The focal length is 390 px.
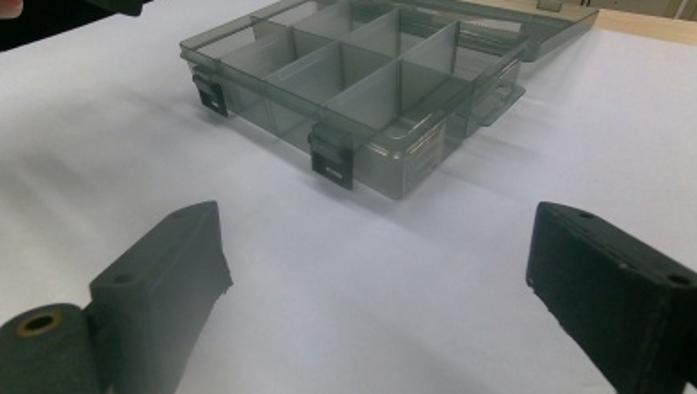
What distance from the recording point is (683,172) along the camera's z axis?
0.639ft

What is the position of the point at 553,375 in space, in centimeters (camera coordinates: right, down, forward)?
(7.0, 6.1, 13.3)

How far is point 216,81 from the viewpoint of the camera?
246 mm

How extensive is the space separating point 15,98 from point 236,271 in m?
0.301

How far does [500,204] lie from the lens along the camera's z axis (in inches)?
7.50

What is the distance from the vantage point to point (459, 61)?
269mm

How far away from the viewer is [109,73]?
34.3 centimetres

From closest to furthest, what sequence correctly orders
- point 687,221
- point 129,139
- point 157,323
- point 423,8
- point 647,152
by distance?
point 157,323 → point 687,221 → point 647,152 → point 129,139 → point 423,8

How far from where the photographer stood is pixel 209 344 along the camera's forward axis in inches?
6.00

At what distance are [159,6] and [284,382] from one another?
495 millimetres

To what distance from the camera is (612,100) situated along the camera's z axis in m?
0.243

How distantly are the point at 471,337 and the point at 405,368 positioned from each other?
0.090ft

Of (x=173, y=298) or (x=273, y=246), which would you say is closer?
(x=173, y=298)

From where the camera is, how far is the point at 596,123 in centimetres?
22.8

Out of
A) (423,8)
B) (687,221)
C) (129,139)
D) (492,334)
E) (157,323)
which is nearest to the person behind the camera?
(157,323)

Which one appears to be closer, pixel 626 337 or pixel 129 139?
pixel 626 337

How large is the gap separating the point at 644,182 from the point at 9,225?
1.106 ft

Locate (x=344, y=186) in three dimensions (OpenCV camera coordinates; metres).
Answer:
(-0.002, -0.005, 0.200)

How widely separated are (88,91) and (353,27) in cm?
23.0

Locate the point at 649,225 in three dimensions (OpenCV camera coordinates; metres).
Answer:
(0.134, 0.013, 0.174)

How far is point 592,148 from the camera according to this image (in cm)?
21.3

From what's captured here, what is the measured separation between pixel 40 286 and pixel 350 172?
15.8 cm

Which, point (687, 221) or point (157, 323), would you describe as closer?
point (157, 323)
